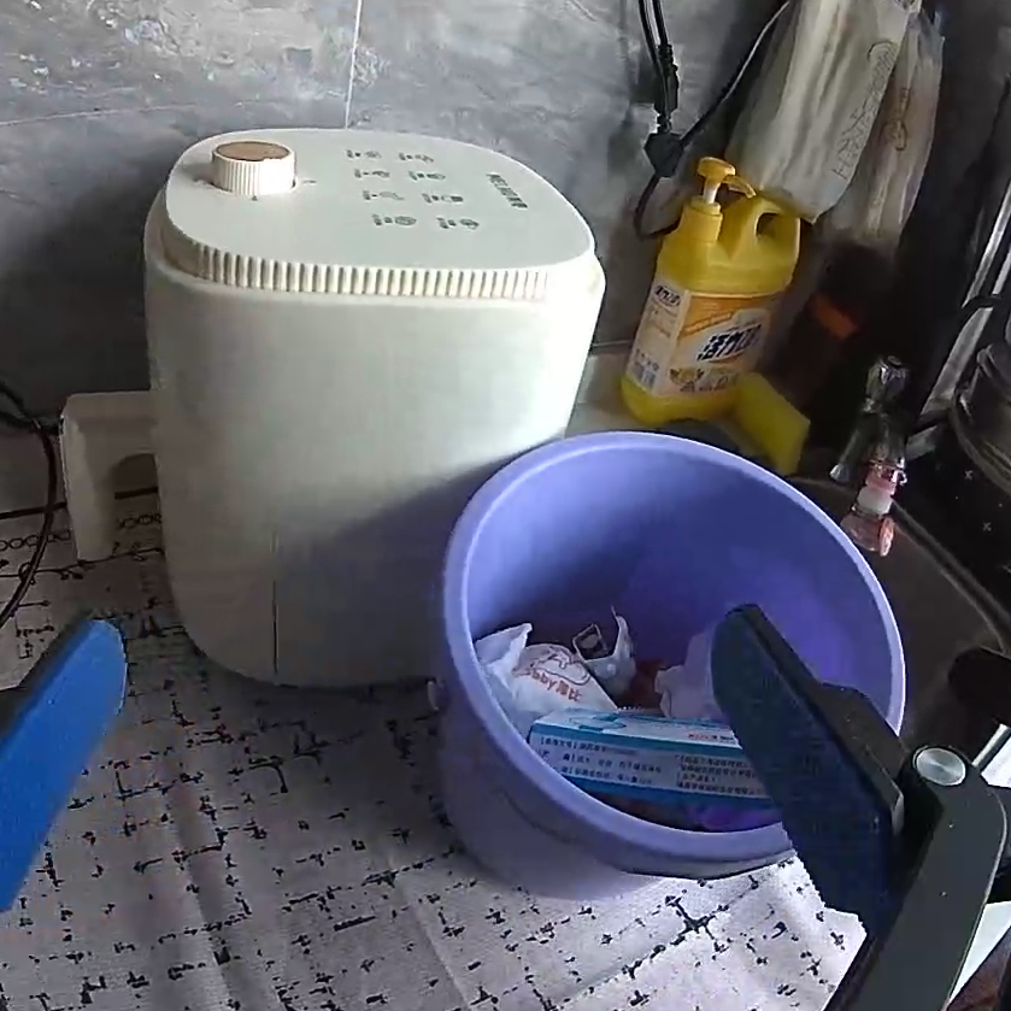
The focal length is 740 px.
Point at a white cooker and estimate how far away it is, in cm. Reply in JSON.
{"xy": [368, 397], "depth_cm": 28.1}
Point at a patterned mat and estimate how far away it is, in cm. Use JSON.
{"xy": [295, 939], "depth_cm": 27.8}
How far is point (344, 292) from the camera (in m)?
0.258
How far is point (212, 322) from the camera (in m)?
0.263
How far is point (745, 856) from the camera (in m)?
0.185
